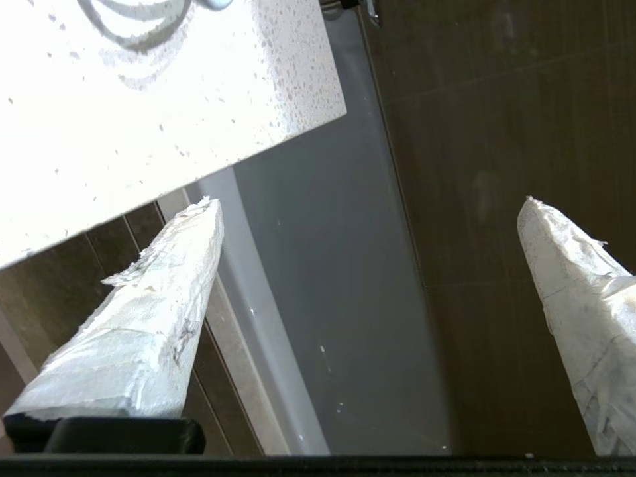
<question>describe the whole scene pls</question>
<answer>The view is tilted and looks down on what seems to be a bathroom, with a white speckled countertop at the upper left and a long grey-white basin that looks like a bathtub in the middle. Dark brown tile-like panels cover the right side and the lower left. Two gripper fingers wrapped in worn white material reach in from the left and right.</answer>
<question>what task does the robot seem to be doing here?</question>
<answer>Unclear, nothing held between the fingers</answer>
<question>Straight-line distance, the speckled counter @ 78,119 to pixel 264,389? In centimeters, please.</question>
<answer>approx 53.6 cm</answer>
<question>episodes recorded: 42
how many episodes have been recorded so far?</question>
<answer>42 episodes have been recorded.</answer>
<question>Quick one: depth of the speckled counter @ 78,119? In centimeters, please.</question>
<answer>15.6 cm.</answer>
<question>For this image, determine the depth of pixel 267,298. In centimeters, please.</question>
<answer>Roughly 63.0 cm from the viewpoint.</answer>
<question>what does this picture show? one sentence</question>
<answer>An open gripper with white-wrapped fingers over what looks like a bathtub, next to a speckled white counter and dark brown panels.</answer>
